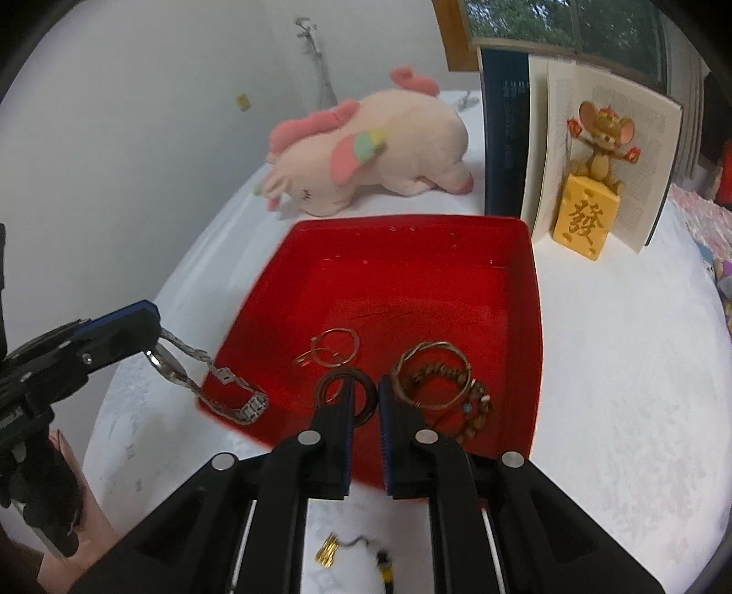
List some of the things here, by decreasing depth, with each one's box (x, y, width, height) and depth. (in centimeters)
1. red tray: [216, 215, 326, 270]; 30.2 cm
2. pink unicorn plush toy: [258, 67, 216, 150]; 30.0 cm

